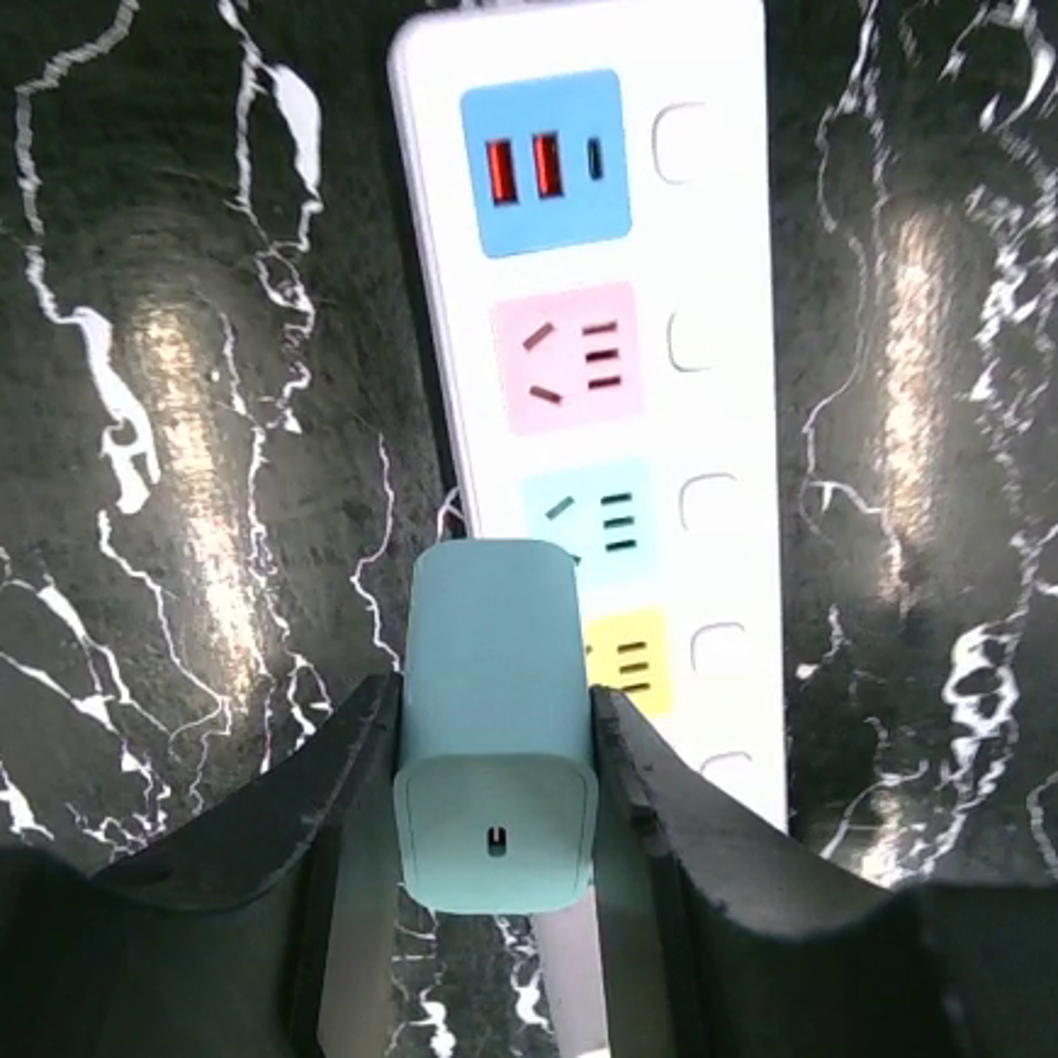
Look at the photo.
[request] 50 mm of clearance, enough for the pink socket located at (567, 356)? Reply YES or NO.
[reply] YES
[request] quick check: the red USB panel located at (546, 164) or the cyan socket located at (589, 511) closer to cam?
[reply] The red USB panel
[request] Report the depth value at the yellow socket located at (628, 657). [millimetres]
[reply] Approx. 253 mm
